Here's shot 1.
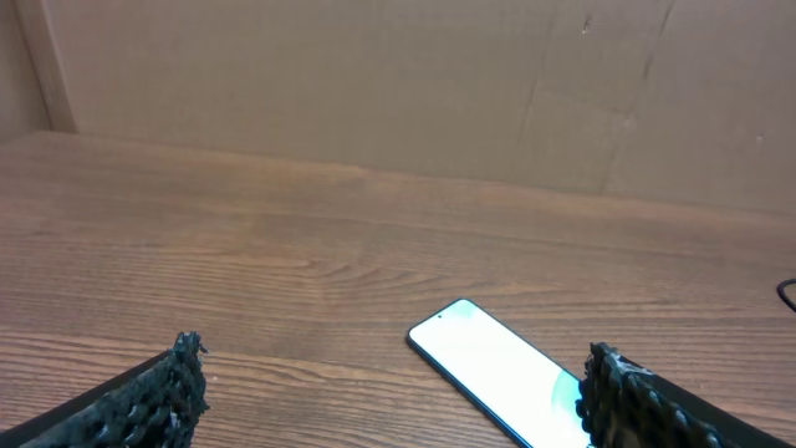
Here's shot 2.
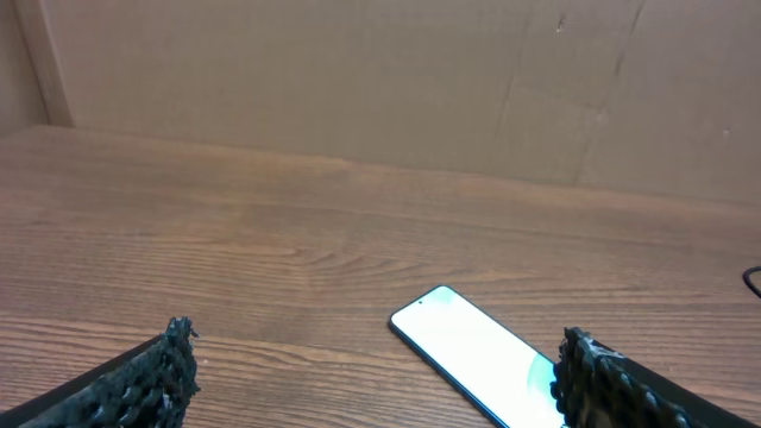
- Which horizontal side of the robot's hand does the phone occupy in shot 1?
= right
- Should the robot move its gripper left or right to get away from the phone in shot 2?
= left
